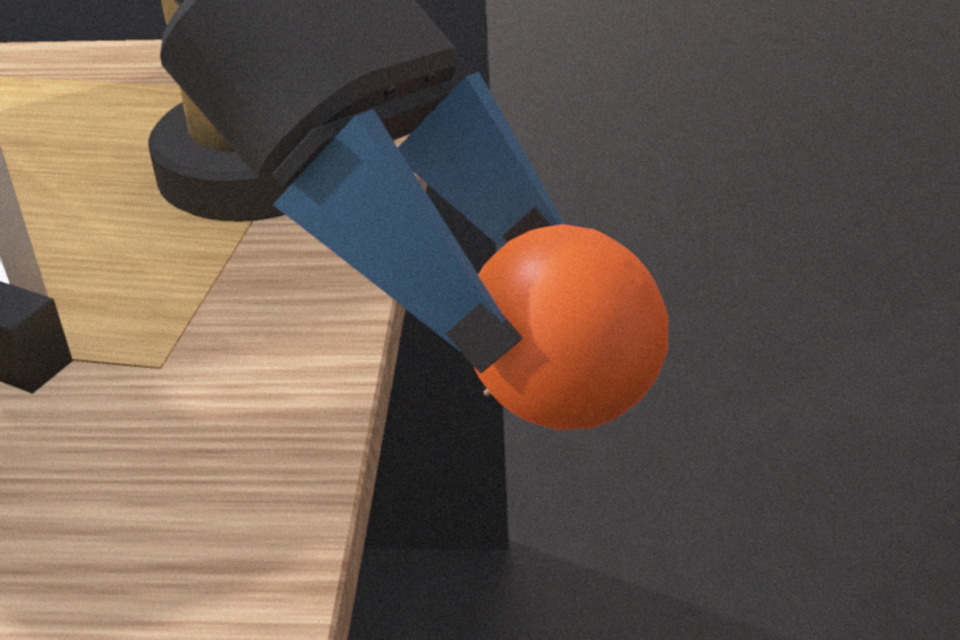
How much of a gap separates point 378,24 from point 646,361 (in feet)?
0.51

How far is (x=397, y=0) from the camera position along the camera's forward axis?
0.47m

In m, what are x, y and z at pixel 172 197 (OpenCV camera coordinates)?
(-0.187, -0.074, 0.745)

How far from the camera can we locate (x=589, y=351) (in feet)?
1.38

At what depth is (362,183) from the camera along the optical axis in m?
0.41

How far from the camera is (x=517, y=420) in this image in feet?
6.43

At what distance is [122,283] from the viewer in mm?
692

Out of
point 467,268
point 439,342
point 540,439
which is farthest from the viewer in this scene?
point 540,439

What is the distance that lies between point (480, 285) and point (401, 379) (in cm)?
115.2

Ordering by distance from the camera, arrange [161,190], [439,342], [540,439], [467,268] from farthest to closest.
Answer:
[540,439]
[439,342]
[161,190]
[467,268]

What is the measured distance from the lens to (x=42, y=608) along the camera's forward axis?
50.8 cm

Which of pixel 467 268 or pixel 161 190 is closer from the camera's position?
pixel 467 268

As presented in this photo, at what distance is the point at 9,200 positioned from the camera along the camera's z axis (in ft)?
2.10

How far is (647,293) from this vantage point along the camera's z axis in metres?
0.44

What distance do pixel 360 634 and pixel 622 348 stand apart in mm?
1295

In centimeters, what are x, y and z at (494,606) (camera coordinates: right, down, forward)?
(2.0, 38.8, 166.2)

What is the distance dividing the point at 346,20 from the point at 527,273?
0.11m

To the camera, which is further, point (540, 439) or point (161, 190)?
point (540, 439)

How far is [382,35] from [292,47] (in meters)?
0.04

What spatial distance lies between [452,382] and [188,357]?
930 millimetres

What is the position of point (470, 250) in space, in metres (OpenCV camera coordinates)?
(-0.011, -0.081, 1.436)

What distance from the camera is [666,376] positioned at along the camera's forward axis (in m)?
2.03

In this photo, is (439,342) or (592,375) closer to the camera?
(592,375)
